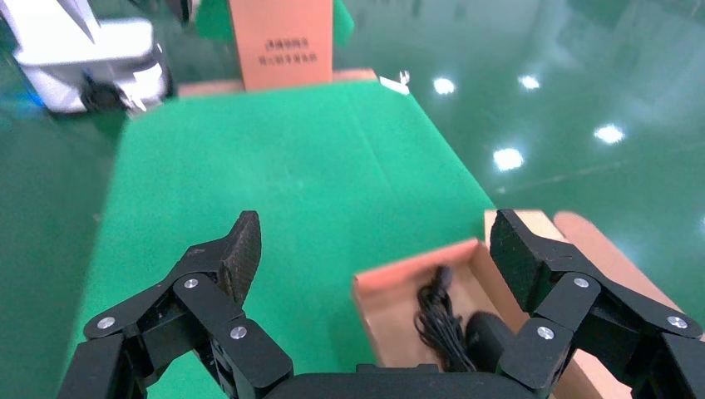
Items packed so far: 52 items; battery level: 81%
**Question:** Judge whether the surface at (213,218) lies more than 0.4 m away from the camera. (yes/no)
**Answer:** yes

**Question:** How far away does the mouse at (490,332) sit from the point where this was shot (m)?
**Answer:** 0.39 m

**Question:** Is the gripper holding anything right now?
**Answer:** No, its jaws are open with nothing between them.

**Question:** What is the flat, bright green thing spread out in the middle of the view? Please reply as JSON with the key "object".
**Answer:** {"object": "green cloth or mat"}

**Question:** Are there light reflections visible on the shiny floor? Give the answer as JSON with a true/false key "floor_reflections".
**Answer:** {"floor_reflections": true}

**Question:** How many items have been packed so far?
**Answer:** 52 items

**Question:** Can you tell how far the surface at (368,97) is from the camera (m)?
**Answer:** 0.77 m

